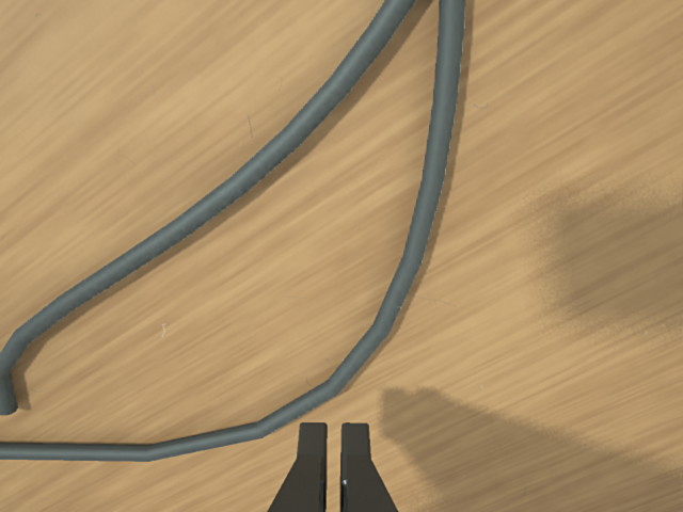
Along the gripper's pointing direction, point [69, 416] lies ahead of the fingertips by 0.031 m.
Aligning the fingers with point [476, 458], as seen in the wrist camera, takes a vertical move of 0.038 m down.
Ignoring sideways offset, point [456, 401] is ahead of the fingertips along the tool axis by 0.030 m.
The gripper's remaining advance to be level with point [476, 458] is 0.030 m.
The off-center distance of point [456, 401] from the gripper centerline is 0.037 m to the right.
